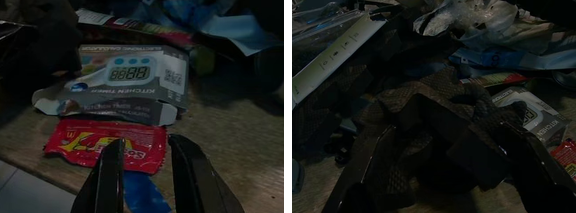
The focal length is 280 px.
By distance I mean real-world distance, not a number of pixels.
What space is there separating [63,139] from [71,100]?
0.033 meters

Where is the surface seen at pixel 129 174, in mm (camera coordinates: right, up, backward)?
(-8, -42, -174)

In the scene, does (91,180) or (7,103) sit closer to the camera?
(91,180)

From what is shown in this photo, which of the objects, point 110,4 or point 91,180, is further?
point 110,4

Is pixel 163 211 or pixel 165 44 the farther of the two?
pixel 165 44

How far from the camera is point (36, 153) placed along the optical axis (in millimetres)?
191

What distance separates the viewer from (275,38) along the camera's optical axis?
0.184 meters

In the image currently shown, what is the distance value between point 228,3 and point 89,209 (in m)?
0.197

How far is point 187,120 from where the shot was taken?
0.684 ft

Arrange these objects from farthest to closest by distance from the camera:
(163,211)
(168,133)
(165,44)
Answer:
(165,44)
(168,133)
(163,211)

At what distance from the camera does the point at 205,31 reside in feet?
0.726

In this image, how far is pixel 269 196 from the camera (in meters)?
0.162

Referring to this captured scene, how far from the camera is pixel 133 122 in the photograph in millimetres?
200

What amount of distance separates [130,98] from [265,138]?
9.3 centimetres

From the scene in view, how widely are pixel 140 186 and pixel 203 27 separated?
133 mm

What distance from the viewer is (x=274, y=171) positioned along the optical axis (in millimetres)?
173

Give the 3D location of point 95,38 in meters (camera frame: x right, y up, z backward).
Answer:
(-0.045, 0.065, -0.275)

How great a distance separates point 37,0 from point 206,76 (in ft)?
0.482

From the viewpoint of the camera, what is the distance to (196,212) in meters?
0.074

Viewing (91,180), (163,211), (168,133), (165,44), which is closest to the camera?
(91,180)

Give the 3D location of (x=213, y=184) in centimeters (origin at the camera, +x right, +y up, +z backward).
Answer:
(2.0, -2.1, -8.0)

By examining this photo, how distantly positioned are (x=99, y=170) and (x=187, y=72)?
164 mm

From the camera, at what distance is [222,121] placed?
20.2 centimetres
